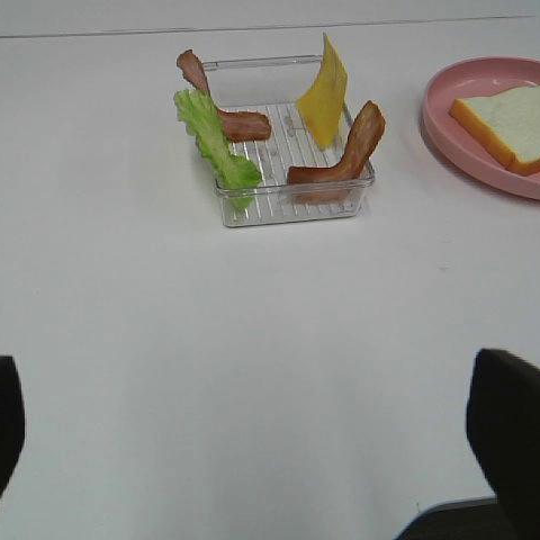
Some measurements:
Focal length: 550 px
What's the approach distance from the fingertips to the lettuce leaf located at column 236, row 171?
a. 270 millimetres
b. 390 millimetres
b.

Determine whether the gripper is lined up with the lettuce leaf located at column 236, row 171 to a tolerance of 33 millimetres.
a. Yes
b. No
b.

